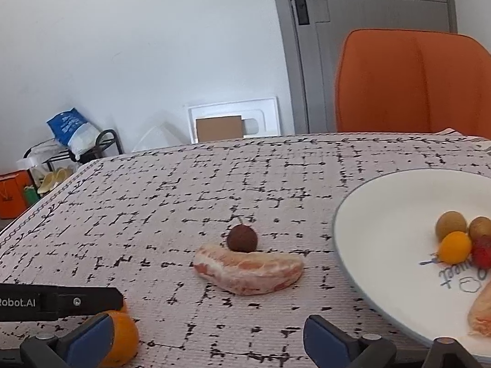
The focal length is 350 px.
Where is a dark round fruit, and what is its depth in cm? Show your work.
Location: (242, 238)
Edges: (227, 238), (257, 238)
Span in the image = 257 - 227 = 30 px
Actual span ≈ 2.5 cm
Depth = focal length * actual span / span in the image = 350 * 2.5 / 30 = 29.2 cm
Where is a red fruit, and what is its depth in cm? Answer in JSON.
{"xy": [485, 254], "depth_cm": 18.5}
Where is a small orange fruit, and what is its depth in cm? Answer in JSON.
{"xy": [124, 346], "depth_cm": 20.0}
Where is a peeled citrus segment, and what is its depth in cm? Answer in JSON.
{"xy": [488, 321], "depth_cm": 14.8}
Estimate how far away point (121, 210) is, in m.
0.394
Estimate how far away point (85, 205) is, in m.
0.439
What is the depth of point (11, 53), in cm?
173.0
